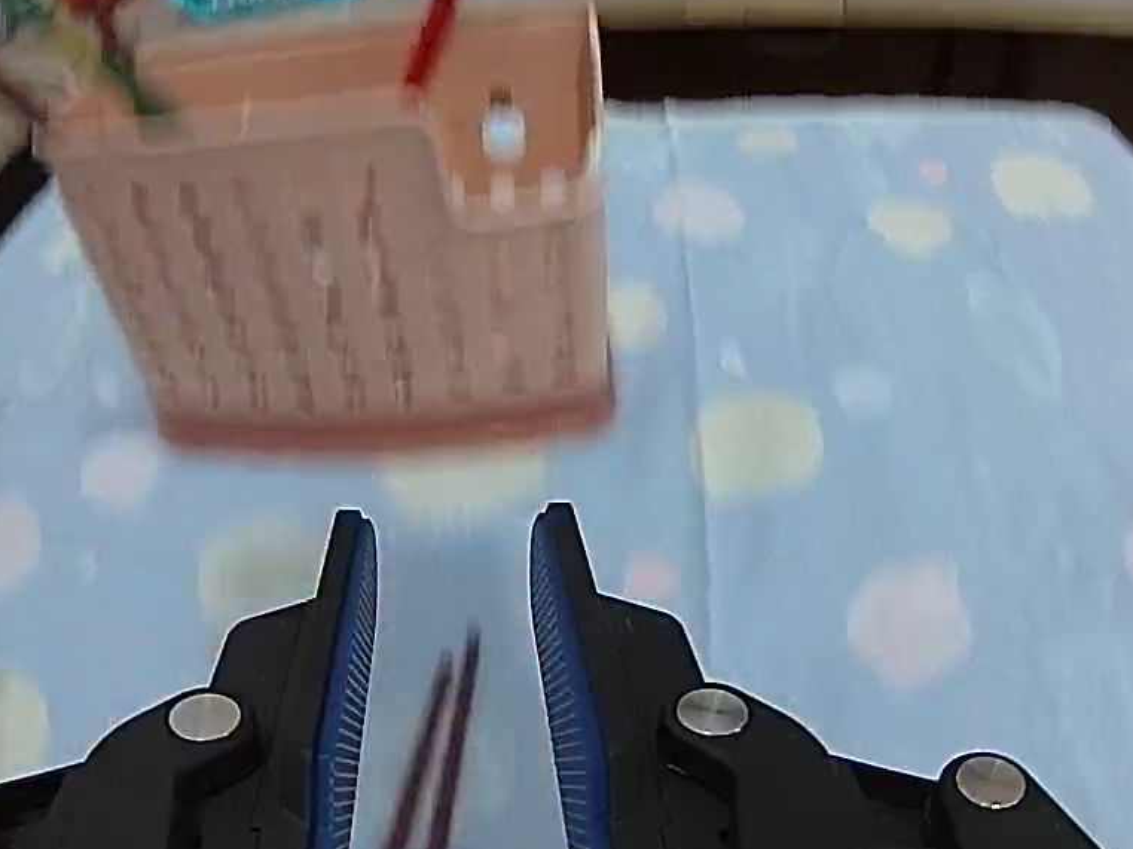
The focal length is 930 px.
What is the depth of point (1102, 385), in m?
0.31
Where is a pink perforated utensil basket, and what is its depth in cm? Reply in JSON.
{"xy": [332, 262], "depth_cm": 29.8}
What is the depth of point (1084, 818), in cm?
18.6
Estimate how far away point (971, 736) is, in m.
0.22
